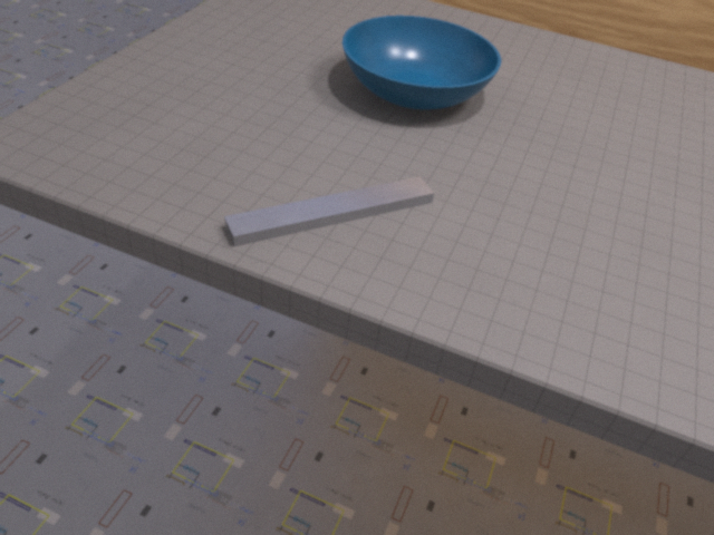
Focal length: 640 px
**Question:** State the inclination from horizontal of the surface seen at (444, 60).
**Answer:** 41°

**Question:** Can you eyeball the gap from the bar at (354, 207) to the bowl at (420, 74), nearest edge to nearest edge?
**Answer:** 8.7 cm

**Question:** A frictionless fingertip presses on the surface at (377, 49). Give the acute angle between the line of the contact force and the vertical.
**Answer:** 48°

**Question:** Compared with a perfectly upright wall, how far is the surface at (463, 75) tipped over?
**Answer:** 50°

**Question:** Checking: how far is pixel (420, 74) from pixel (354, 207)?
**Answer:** 23.6 cm

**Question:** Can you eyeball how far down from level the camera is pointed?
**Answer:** 43°

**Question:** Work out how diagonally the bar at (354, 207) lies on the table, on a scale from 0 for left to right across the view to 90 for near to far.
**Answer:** 25°

